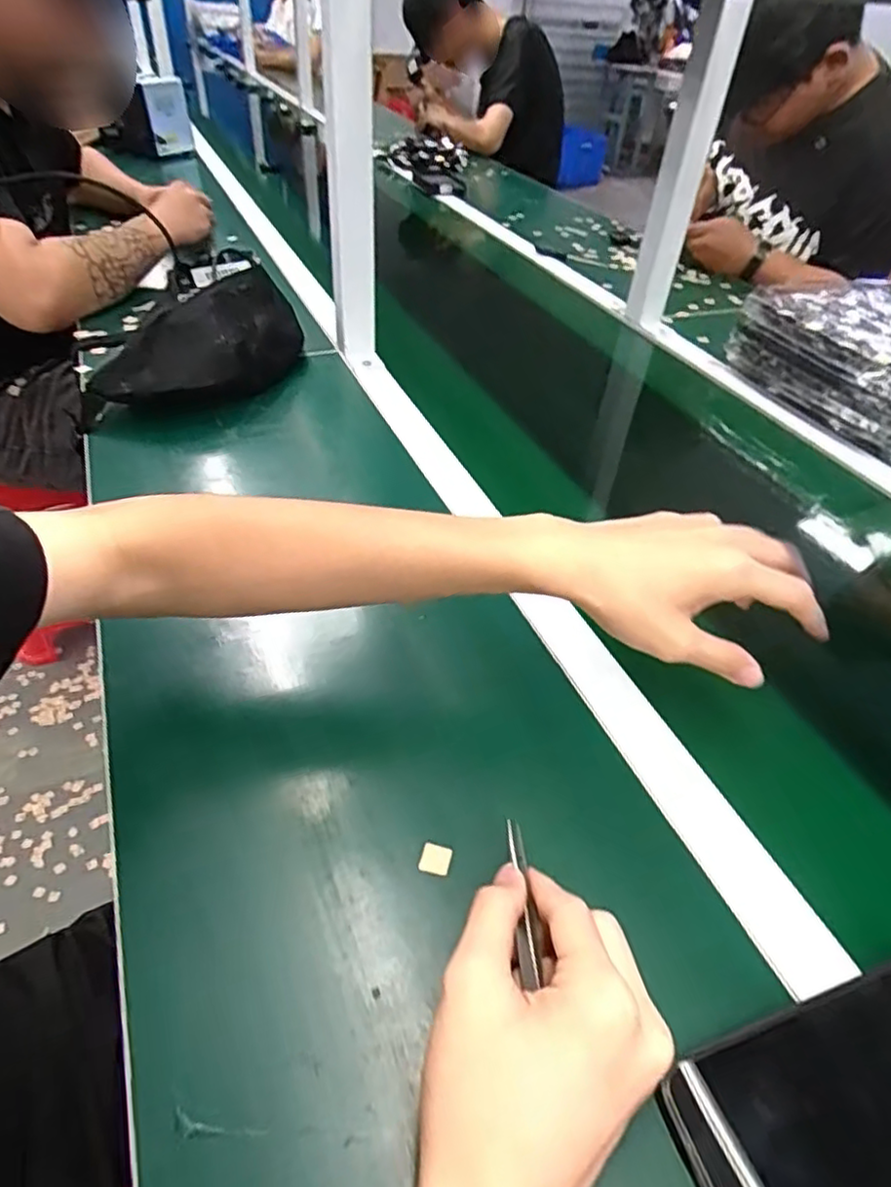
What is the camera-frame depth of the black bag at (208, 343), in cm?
72.4
